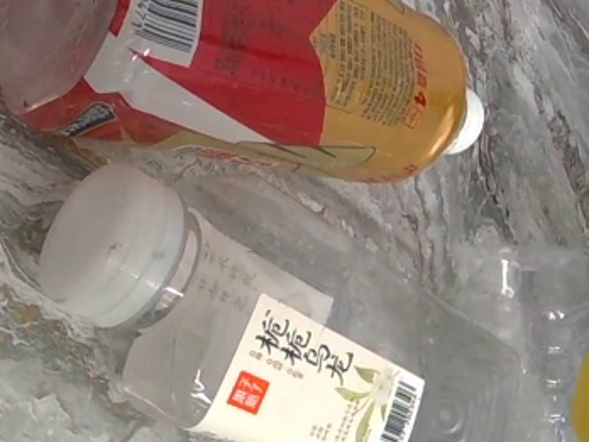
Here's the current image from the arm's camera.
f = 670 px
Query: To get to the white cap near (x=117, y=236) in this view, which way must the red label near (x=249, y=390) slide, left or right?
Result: Left.
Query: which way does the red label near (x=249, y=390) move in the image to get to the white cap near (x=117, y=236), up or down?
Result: Up.
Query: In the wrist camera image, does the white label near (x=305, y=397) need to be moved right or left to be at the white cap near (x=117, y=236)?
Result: Left.
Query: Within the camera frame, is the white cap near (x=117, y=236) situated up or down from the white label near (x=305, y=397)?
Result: Up.
